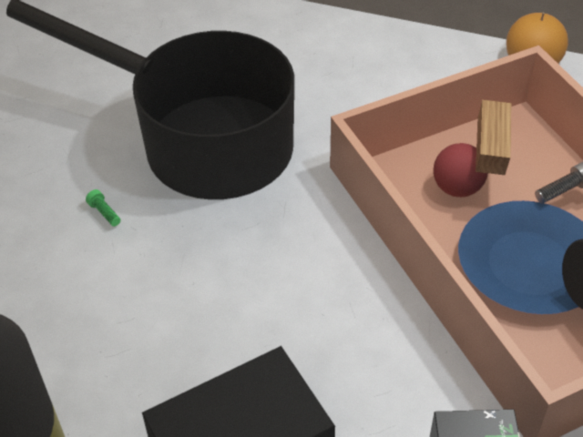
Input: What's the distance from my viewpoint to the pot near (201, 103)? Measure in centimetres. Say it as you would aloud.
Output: One hundred twelve centimetres
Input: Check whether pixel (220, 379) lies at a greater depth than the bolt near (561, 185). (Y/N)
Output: N
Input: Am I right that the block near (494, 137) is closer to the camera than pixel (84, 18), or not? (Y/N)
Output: Y
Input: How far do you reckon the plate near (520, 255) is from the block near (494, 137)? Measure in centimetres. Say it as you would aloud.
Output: Twelve centimetres
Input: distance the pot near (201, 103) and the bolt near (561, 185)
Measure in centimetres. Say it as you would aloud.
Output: Forty-two centimetres
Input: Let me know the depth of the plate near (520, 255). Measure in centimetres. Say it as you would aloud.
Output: Ninety-six centimetres
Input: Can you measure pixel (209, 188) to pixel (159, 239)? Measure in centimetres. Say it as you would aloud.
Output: Eight centimetres
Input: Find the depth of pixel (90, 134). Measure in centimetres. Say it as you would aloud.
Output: One hundred nine centimetres
